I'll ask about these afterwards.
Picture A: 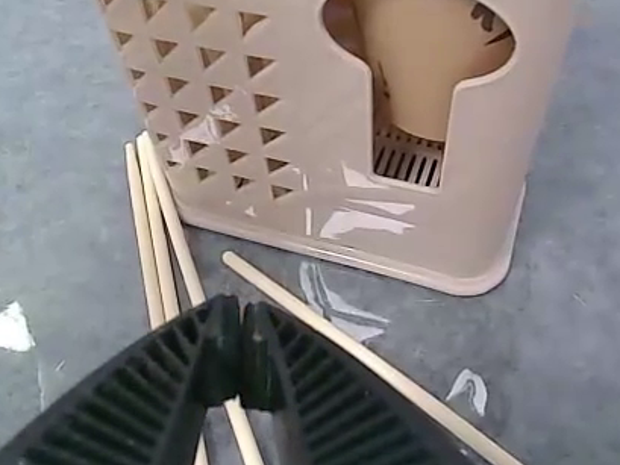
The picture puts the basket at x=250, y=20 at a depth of 0.18 meters.
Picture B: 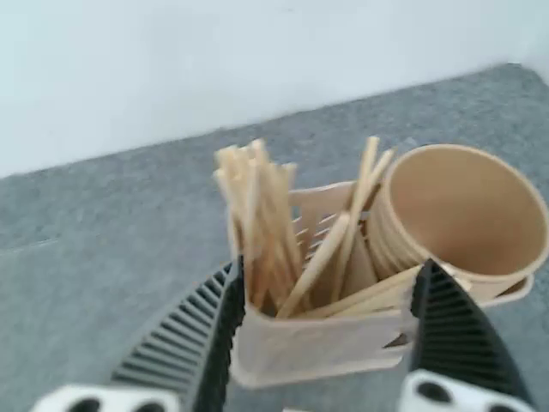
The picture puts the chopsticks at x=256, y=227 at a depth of 0.19 meters.
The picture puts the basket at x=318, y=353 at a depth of 0.23 meters.
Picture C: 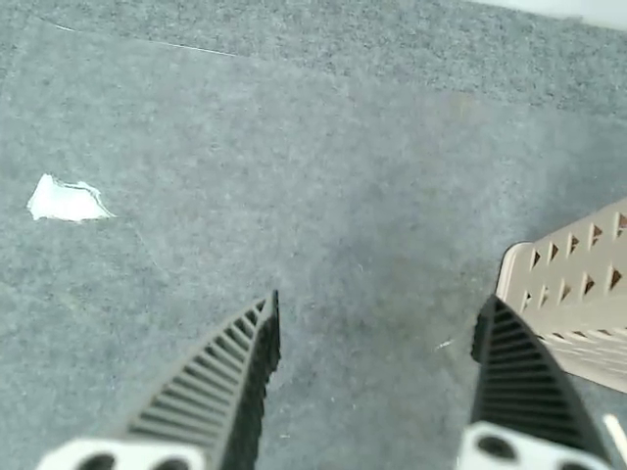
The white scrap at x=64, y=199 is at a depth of 0.27 meters.
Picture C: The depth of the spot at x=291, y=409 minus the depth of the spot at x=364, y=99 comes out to -0.07 meters.
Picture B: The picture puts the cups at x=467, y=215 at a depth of 0.22 meters.
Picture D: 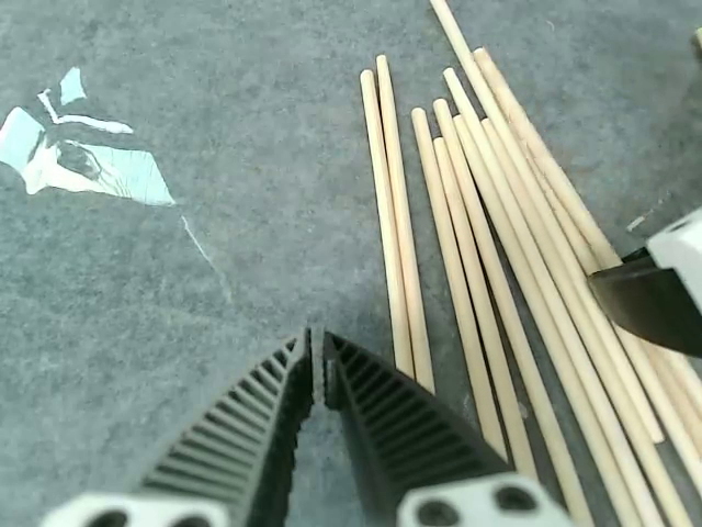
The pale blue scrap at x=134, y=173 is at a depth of 0.19 meters.
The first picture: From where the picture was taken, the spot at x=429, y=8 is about 0.16 meters away.
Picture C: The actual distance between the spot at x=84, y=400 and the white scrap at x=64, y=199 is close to 0.12 meters.
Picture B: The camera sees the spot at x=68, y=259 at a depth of 0.34 meters.
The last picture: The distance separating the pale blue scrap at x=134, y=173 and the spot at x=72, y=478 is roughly 0.11 meters.
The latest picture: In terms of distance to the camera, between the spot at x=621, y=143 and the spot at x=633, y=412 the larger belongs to the spot at x=621, y=143.
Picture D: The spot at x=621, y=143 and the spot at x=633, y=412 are 0.10 meters apart.
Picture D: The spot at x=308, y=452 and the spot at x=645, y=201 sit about 0.15 meters from each other.
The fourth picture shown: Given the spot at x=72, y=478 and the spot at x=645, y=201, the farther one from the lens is the spot at x=645, y=201.
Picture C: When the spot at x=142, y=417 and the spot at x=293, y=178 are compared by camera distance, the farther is the spot at x=293, y=178.
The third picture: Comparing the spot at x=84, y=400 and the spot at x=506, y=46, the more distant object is the spot at x=506, y=46.
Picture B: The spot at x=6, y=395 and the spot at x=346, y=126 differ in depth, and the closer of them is the spot at x=6, y=395.
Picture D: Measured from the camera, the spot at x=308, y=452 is 0.16 meters away.
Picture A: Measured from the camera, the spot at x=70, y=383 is 0.25 meters away.
